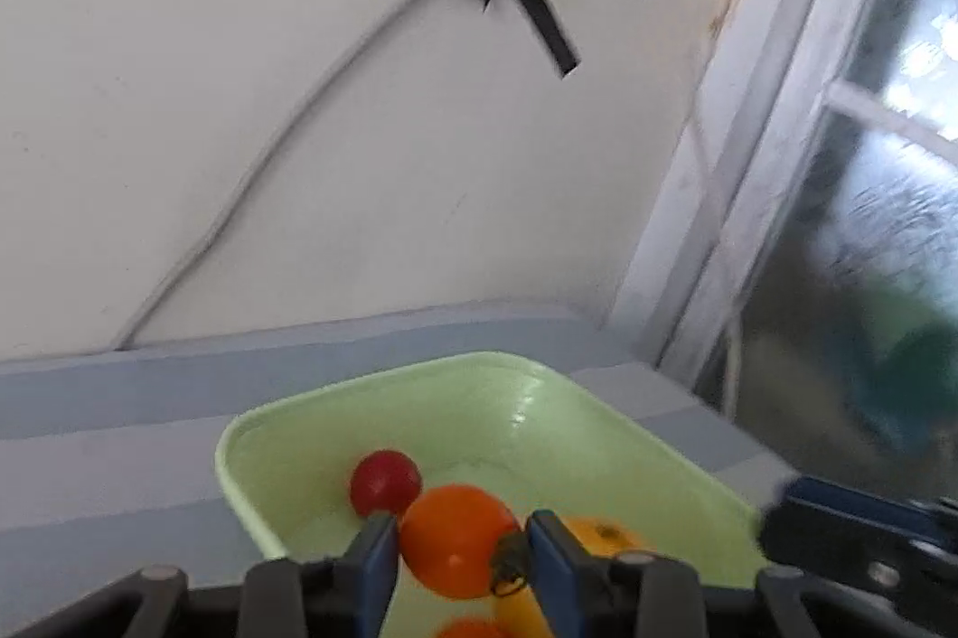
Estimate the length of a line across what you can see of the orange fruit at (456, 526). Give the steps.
Real span ≈ 2.5 cm
Endpoints: (431, 591), (473, 486)
Apparent span = √((473 − 431)² + (591 − 486)²) = 113 px
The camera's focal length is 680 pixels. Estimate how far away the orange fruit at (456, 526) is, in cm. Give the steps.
Distance from the camera = focal length × real span ÷ apparent span = 680 × 2.5 ÷ 113 = 15.0 cm
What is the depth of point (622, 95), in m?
0.455
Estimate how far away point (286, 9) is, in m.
0.289
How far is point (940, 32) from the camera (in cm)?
37.1
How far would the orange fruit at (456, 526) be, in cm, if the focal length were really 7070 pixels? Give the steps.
Distance from the camera = focal length × real span ÷ apparent span = 7070 × 2.5 ÷ 113 = 156.4 cm
